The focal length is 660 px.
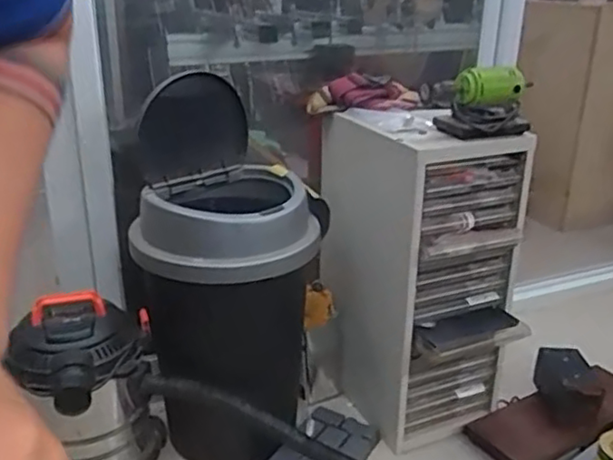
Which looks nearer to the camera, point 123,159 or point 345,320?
point 123,159

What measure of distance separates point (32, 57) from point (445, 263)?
1.055m

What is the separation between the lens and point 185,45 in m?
1.766

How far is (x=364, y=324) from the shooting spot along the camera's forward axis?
4.884 feet

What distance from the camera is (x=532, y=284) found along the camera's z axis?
242.5cm

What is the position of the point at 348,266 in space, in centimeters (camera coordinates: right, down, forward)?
(9.7, 8.4, 150.6)

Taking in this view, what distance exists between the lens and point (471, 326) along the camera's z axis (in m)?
1.412

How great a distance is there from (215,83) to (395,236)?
1.539 feet

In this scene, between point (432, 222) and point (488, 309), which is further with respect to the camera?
point (488, 309)

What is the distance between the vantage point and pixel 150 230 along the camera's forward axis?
124.2 centimetres

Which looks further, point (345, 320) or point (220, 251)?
point (345, 320)

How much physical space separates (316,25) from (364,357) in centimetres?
84.0

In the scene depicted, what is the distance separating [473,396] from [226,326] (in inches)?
23.36

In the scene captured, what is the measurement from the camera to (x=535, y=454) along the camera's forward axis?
142.5 centimetres

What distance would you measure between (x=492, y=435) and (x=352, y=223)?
58.1cm

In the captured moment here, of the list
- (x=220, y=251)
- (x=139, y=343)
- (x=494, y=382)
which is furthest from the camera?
(x=494, y=382)

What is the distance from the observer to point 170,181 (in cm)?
132.8

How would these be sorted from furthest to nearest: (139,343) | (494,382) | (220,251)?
1. (494,382)
2. (139,343)
3. (220,251)

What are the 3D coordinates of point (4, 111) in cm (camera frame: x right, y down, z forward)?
(-17.0, -6.7, 37.2)

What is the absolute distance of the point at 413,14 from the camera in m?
2.116

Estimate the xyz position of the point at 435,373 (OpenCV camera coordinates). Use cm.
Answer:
(28.5, 31.6, 143.6)

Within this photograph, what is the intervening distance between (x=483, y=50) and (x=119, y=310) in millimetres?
1094

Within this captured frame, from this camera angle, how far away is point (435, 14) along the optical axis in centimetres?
210.4
